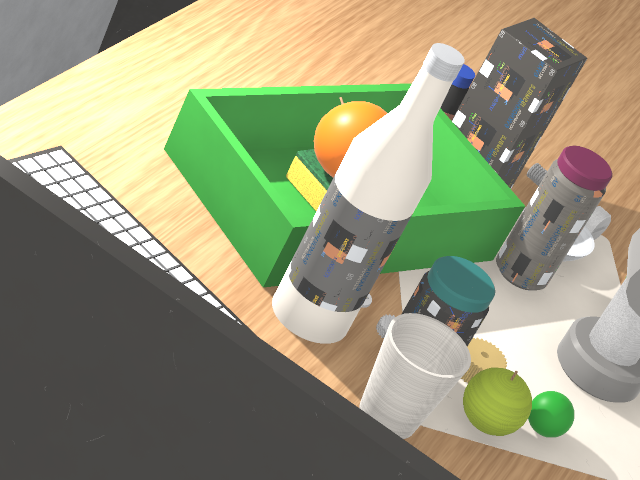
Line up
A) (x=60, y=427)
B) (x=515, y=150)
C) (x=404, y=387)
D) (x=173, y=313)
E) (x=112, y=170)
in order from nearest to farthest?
(x=173, y=313) → (x=60, y=427) → (x=404, y=387) → (x=112, y=170) → (x=515, y=150)

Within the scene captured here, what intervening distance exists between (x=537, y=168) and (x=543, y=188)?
0.675ft

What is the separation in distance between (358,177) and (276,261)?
0.150 metres

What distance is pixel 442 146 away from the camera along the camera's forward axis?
1813 millimetres

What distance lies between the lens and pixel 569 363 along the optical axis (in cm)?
167.1

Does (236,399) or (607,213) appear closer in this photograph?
(236,399)

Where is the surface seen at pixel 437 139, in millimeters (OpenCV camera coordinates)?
(124, -106, 1818)

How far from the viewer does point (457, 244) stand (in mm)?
1724

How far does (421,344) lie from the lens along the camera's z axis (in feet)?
4.969

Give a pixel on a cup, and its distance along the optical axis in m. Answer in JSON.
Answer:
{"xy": [407, 384], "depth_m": 1.456}

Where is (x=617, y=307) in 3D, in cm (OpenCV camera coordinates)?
(28.3, 6.4, 164.4)

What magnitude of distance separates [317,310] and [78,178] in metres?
0.253

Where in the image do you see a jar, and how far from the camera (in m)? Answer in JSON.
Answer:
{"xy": [554, 218], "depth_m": 1.707}

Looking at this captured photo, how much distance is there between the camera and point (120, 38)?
331.8 centimetres

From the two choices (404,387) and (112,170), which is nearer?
(404,387)

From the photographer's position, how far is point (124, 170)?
5.415ft

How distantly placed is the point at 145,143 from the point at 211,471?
52.6 centimetres

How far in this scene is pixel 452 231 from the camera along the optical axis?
1702 mm

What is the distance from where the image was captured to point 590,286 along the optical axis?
1820mm
